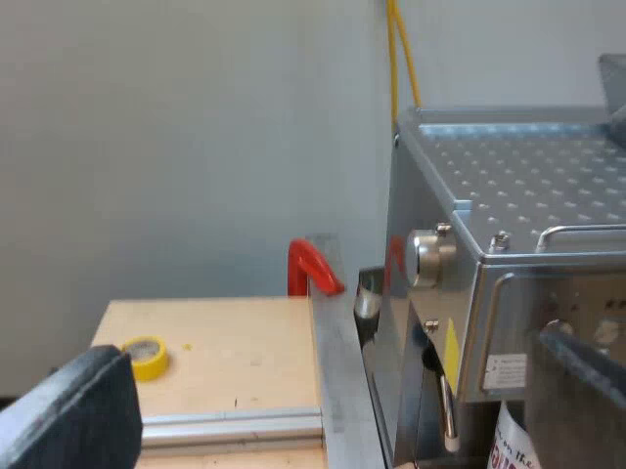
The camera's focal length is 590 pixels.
Operator: Estimate depth: the round knob at pixel (x=430, y=256). Report lengths in inches.
Robot: 15.0 inches
Operator: From where the camera is, is the thin metal pipe at pixel (x=446, y=410) the more distant one compared to the surface at (x=417, y=234)? Reply YES or NO.
Robot: YES
Operator: I want to know how far the bare grey wall at pixel (x=196, y=127) is from the camera. Report lengths in inches.
Robot: 37.0 inches
Operator: Which object lies further away from the lens, the surface at (x=596, y=132) or the machine at pixel (x=518, y=186)?
Robot: the surface at (x=596, y=132)
Operator: What's the range from the camera to the red clamp at pixel (x=311, y=266) (inches)?
Robot: 30.9 inches
